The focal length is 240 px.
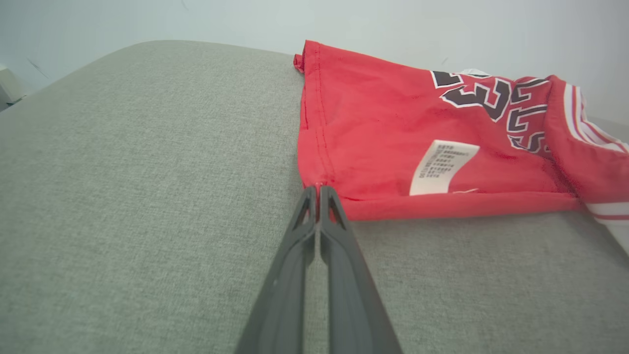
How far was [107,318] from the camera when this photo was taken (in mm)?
111

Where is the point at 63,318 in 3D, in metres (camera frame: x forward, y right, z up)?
(0.107, -0.126, -0.065)

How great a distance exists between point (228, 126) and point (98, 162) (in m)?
0.097

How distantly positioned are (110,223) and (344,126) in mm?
183

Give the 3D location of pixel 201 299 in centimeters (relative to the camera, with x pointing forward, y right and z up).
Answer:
(12.2, -6.0, -5.9)

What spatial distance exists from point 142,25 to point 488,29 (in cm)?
76.1

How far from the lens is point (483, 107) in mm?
238

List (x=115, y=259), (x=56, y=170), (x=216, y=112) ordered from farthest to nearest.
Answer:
(x=216, y=112) > (x=56, y=170) > (x=115, y=259)

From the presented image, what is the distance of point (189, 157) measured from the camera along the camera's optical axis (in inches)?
6.93

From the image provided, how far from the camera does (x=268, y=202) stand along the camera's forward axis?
16.0 centimetres

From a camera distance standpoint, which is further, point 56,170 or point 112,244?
point 56,170

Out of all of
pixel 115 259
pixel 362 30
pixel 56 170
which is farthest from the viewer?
pixel 362 30

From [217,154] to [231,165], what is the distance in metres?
0.016

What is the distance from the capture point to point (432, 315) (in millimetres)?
132

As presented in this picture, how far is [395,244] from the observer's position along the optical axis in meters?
0.153

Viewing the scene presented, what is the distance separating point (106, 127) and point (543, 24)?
0.771 m

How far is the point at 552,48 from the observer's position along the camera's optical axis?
492mm

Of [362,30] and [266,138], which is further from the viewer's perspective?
[362,30]

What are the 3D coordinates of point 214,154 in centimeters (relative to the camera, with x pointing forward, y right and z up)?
(18.0, -7.8, 2.5)

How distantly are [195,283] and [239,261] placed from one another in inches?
0.99

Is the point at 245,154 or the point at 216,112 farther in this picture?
the point at 216,112

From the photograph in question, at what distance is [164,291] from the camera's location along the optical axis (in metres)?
0.121

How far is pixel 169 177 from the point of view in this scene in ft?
0.531
